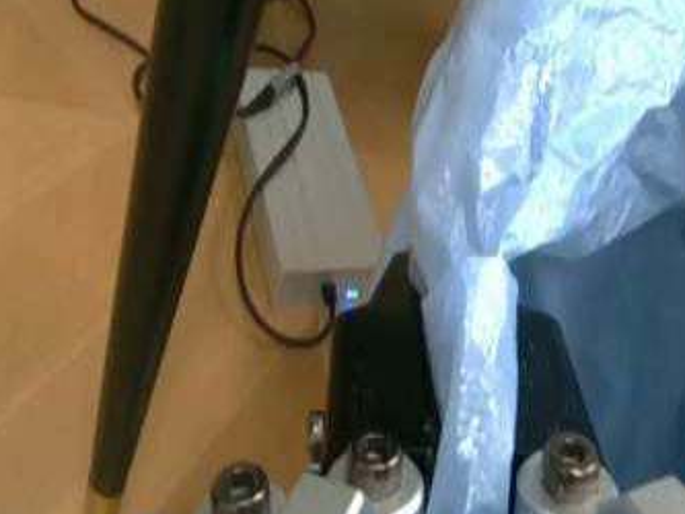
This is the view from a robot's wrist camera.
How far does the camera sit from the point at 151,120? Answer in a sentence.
The point at 151,120 has a depth from the camera of 12.6in.
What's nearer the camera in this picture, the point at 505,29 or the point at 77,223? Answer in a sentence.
Of the point at 505,29 and the point at 77,223, the shallower in depth is the point at 505,29.
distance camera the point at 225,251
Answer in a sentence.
Looking through the camera, the point at 225,251 is about 29.5in away.
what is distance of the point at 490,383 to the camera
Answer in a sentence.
The z-distance from the camera to the point at 490,383 is 3.5in.
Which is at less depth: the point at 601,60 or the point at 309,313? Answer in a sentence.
Between the point at 601,60 and the point at 309,313, the one more in the foreground is the point at 601,60.
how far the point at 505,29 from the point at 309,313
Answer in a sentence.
The real-world distance between the point at 505,29 and the point at 309,313 is approximately 25.5in.
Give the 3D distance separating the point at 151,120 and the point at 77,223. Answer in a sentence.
The vector from the point at 151,120 to the point at 77,223 has a length of 17.1in.
